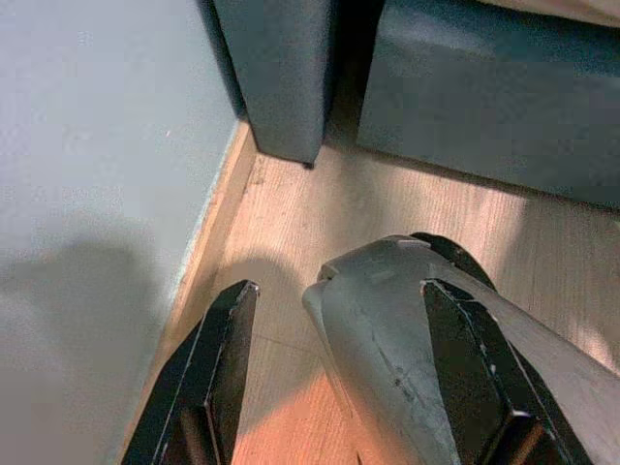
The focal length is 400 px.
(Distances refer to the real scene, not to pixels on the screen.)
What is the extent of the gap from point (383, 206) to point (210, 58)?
288mm

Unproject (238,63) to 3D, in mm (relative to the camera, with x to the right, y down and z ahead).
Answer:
(-77, -176, 411)

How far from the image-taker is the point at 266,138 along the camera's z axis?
21.16 inches

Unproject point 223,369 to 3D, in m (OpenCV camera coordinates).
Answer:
(-0.018, 0.028, 0.078)

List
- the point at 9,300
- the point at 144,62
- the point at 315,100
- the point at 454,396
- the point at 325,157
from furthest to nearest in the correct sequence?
the point at 325,157 > the point at 315,100 > the point at 144,62 > the point at 9,300 > the point at 454,396

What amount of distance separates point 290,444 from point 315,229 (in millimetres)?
267

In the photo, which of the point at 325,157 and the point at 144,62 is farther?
the point at 325,157

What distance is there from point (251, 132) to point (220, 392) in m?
0.510

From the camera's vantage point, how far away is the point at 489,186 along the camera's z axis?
0.556 metres

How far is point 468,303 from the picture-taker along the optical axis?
0.092 meters

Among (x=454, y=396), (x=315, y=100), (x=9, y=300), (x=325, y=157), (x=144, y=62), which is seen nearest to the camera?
(x=454, y=396)

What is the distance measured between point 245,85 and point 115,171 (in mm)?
200

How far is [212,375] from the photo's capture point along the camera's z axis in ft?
0.241

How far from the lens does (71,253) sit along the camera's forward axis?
0.274m

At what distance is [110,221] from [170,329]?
0.192 meters

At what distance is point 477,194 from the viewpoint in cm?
54.9

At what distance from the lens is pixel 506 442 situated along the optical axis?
71mm

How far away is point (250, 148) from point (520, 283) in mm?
408

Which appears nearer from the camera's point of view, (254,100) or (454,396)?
(454,396)

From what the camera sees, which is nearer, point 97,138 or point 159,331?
point 97,138

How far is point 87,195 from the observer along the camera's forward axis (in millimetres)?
278

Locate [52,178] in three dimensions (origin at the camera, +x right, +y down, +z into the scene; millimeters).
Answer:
(-162, -33, 244)

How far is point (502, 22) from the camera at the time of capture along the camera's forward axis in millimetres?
314
